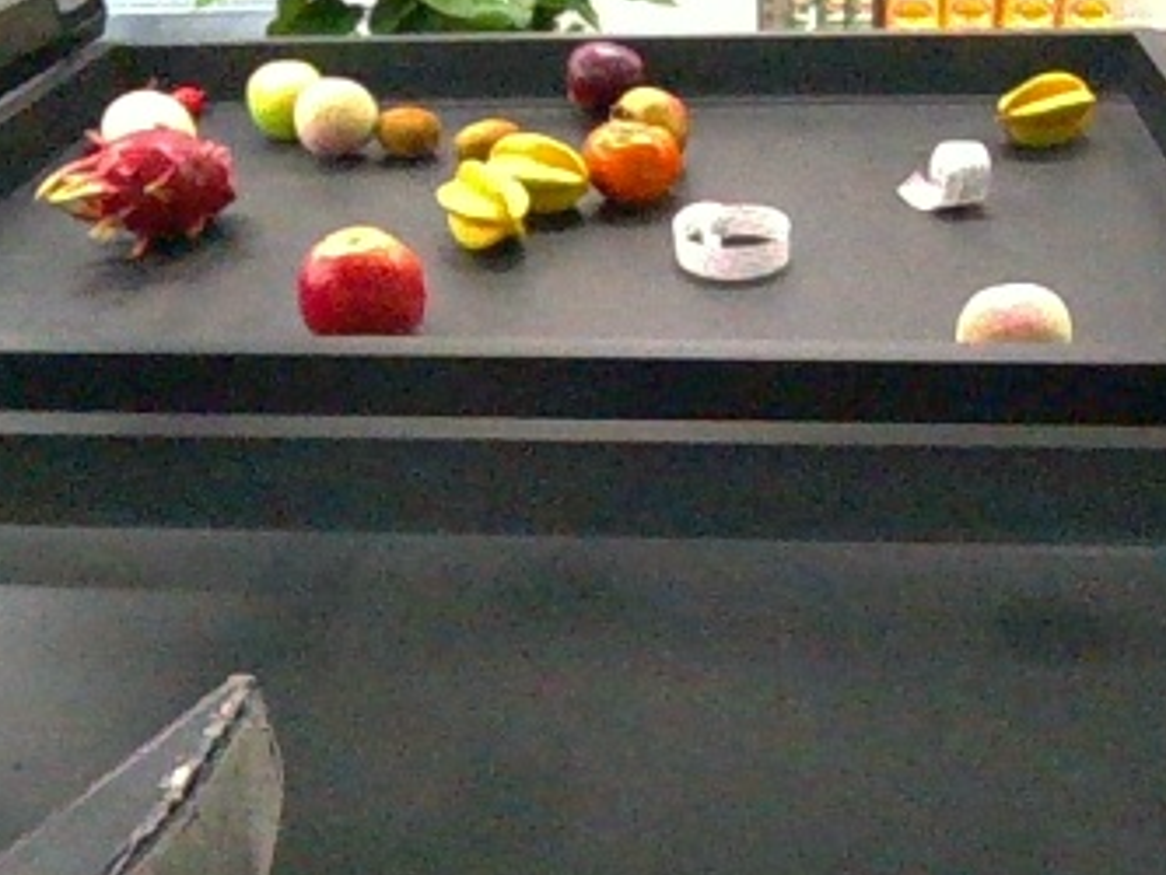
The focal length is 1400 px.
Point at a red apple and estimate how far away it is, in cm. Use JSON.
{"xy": [365, 274], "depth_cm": 101.1}
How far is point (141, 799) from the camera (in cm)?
8.4
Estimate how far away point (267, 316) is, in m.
1.08
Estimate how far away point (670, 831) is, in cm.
63.8
